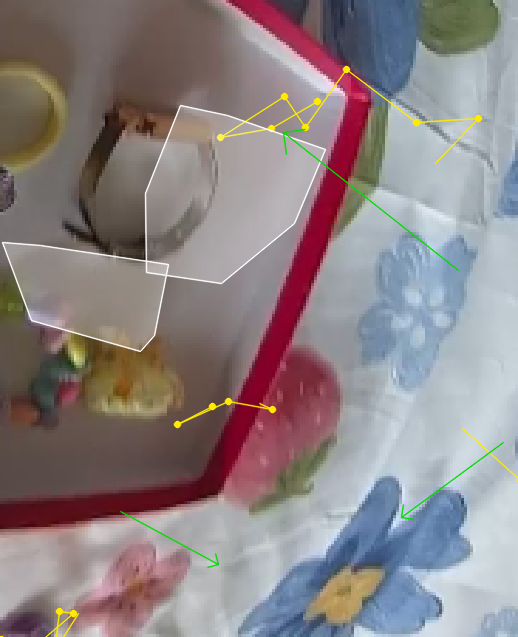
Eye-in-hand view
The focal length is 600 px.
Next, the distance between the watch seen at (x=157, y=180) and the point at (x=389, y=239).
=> 19.9 centimeters
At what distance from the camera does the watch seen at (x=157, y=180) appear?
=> 22.3 centimeters
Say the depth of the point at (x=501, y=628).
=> 55.5 centimeters
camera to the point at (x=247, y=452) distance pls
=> 35.5 centimeters
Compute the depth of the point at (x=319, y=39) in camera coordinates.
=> 25.2 centimeters
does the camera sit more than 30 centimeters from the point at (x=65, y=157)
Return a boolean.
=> false
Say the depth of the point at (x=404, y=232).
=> 38.5 centimeters
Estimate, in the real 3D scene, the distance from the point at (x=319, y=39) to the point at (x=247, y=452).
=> 23.0 centimeters
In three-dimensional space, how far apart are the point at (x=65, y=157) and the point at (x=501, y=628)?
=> 63.5 centimeters
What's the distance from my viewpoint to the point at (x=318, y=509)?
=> 44.0 centimeters
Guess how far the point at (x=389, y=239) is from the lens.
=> 38.0 centimeters
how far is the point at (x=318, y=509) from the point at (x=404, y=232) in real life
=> 20.9 centimeters
